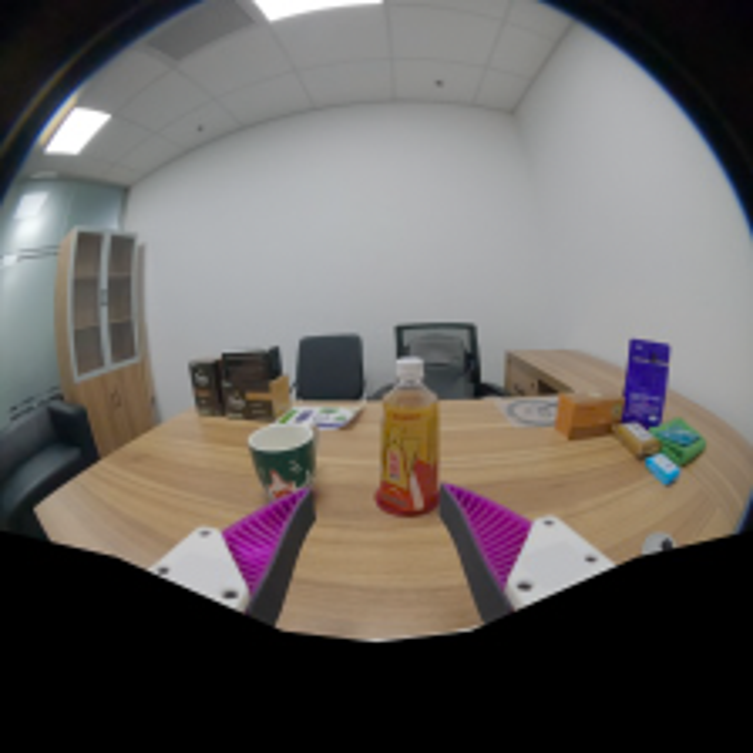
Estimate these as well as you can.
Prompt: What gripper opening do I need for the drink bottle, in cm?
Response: 6.5 cm

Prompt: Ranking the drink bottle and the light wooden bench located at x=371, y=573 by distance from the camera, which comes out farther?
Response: the drink bottle

